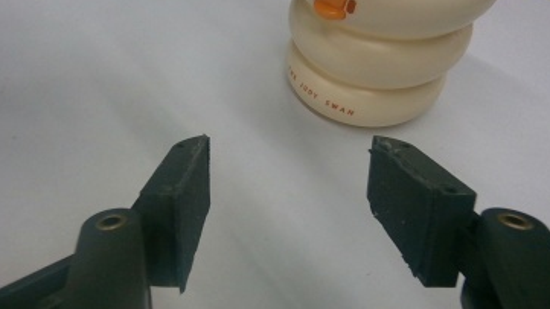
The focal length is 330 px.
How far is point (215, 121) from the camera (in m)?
0.212
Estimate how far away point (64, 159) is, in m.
0.195
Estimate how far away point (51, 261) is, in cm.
15.9
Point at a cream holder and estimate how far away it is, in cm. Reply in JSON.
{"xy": [384, 14], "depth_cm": 14.1}
